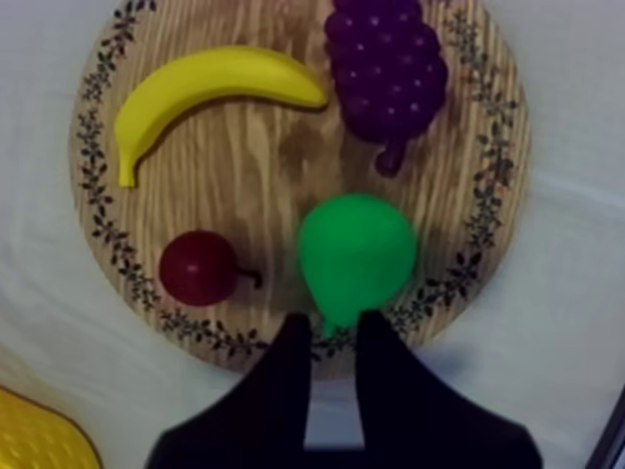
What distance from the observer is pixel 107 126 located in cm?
33.3

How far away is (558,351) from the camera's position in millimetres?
312

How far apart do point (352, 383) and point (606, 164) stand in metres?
0.242

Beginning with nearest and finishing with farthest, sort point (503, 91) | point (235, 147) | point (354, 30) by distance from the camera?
point (354, 30) → point (503, 91) → point (235, 147)

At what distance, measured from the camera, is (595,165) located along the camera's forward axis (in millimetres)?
291

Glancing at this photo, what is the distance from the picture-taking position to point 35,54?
1.141 feet

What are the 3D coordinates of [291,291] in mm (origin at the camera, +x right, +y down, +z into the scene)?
(-15, 40, 336)

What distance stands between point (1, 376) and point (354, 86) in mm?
432

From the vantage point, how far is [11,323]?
386mm

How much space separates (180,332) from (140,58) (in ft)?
0.677

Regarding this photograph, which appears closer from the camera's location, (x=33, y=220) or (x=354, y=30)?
(x=354, y=30)

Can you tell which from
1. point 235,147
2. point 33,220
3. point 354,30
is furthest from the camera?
point 33,220

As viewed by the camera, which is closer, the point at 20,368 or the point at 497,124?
the point at 497,124

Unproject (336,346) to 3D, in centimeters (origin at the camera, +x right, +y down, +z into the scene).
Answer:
(1.6, 7.7, 32.8)

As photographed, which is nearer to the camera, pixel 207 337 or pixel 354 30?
pixel 354 30

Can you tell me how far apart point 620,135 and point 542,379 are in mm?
188

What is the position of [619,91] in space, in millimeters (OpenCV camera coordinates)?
(217, -102, 281)

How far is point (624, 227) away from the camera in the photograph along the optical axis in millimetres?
293

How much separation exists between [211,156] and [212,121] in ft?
0.082

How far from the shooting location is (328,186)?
325 mm

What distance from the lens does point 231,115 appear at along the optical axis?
1.078ft

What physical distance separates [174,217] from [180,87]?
0.317 ft

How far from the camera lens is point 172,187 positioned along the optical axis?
34.1 cm
